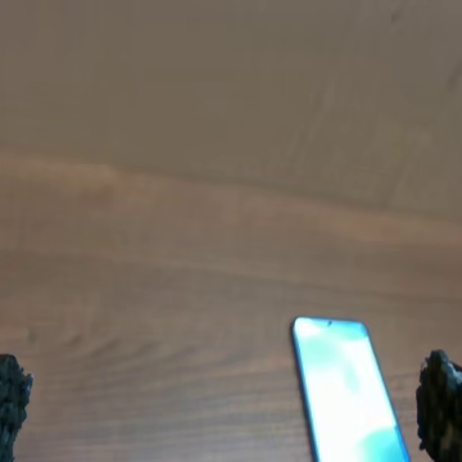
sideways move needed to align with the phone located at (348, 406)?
right 9.9 cm

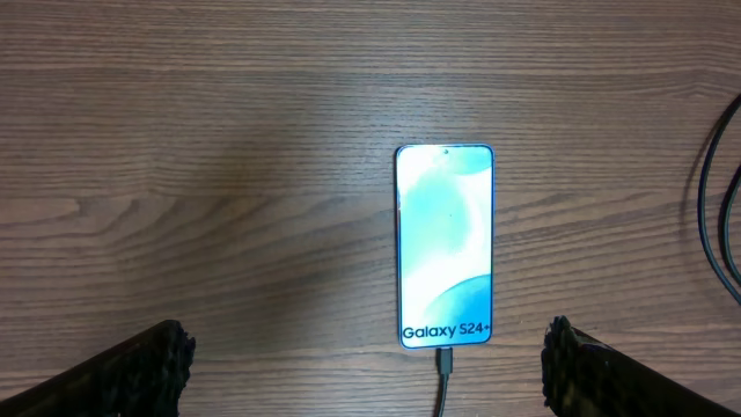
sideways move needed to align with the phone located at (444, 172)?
right 5.5 cm

